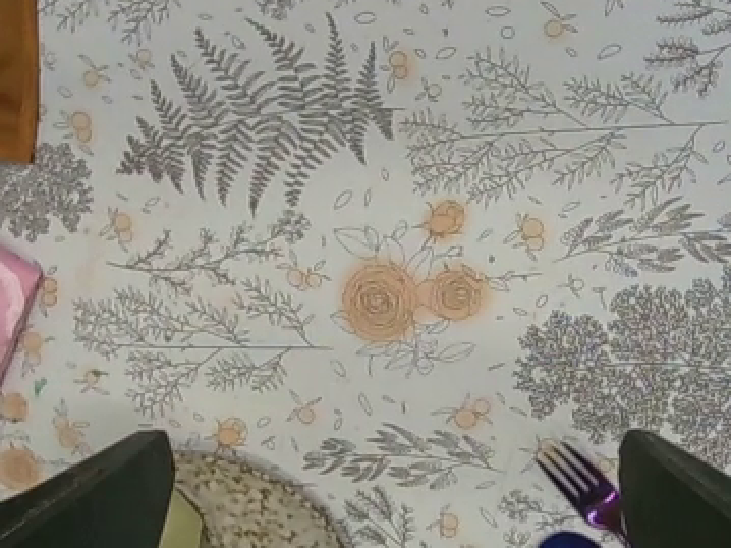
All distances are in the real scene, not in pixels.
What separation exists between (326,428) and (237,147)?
161mm

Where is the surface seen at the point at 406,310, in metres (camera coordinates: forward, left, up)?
(0.428, -0.022, -0.020)

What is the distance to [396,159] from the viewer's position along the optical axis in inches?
16.62

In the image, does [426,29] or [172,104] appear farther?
[172,104]

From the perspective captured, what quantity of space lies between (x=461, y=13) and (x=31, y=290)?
0.283 meters

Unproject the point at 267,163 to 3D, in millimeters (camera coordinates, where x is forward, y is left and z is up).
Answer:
(438, 52, 58)

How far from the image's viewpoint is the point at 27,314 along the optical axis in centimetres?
47.9

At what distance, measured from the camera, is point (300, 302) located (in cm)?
44.1

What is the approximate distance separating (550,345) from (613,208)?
0.076 m

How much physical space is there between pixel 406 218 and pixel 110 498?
318 millimetres

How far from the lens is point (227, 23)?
436mm

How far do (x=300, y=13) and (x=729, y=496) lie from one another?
14.65 inches

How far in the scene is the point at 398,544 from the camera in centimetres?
44.1

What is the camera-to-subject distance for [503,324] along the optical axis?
1.367ft

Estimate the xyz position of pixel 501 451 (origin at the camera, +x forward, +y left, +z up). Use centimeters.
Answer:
(42.3, -7.4, -9.5)

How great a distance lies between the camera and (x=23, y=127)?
46.3 centimetres

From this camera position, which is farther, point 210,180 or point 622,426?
point 210,180

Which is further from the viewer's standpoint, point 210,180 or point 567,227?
point 210,180

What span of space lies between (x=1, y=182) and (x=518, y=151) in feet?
0.969

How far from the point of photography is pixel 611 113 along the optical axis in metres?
0.396

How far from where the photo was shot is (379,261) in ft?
1.407
